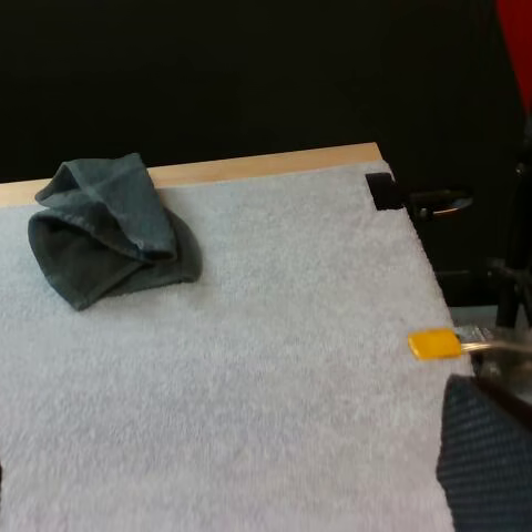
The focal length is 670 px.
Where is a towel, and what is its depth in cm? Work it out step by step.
Position in the image: (104, 238)
Edges: (31, 247), (169, 211)
Apparent size = √((169 - 31)² + (247 - 211)²) = 143 px
Real size ≈ 13.6 cm
Distance = focal length × real size / apparent size = 670 × 13.6 / 143 = 63.7 cm
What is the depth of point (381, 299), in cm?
56.2
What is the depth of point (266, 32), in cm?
113.3
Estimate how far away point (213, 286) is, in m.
0.604
